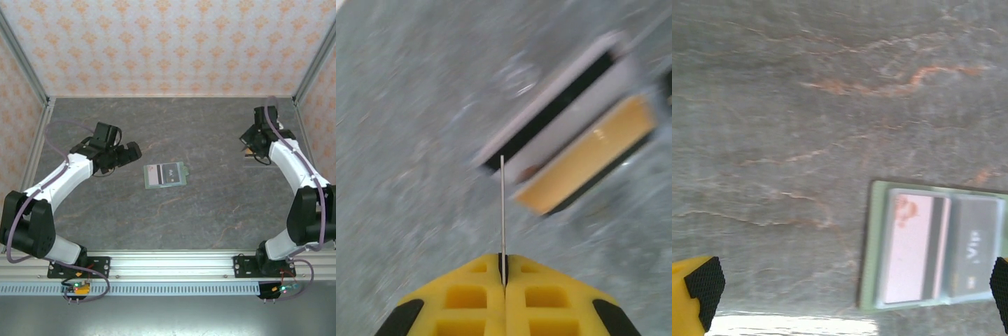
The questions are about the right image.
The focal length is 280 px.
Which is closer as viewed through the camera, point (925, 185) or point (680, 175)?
point (680, 175)

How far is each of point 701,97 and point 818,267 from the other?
0.14 meters

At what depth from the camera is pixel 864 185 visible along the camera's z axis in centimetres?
21.5

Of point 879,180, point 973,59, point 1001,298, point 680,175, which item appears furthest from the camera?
point 973,59

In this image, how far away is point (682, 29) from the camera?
0.17m

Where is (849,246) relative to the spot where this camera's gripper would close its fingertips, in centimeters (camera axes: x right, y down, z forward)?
(0.2, 2.6, 11.9)

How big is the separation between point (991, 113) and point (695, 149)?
25.5cm

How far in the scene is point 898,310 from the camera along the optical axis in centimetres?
22.8

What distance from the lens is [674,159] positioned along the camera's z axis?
0.566 ft

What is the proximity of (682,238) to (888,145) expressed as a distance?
0.519 ft

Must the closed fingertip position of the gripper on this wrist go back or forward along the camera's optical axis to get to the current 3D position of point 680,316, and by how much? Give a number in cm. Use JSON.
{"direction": "back", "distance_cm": 1.8}

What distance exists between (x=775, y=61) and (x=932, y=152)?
5.74 inches

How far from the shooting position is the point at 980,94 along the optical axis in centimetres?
25.3

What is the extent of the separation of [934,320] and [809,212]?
15.5 centimetres

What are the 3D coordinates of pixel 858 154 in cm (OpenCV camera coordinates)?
(1.5, -1.0, 21.3)

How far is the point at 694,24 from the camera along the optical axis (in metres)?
0.17

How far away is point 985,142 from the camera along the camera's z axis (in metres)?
0.26

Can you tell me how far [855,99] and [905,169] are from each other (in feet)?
0.23

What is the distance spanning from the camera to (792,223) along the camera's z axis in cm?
19.7

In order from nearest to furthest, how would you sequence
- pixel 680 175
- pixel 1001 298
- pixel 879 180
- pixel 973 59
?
pixel 1001 298, pixel 680 175, pixel 879 180, pixel 973 59

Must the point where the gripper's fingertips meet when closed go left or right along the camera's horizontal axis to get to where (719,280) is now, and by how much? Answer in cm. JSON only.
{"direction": "left", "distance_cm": 4.7}

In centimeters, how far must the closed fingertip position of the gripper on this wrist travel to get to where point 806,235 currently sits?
11.3

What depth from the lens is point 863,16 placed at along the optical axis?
21.2 cm

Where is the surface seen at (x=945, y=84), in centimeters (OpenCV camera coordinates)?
(9.4, -7.4, 24.0)

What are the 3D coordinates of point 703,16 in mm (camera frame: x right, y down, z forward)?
(-85, -95, 176)

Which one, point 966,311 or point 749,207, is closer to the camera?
point 749,207

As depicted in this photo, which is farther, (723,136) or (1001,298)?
(723,136)
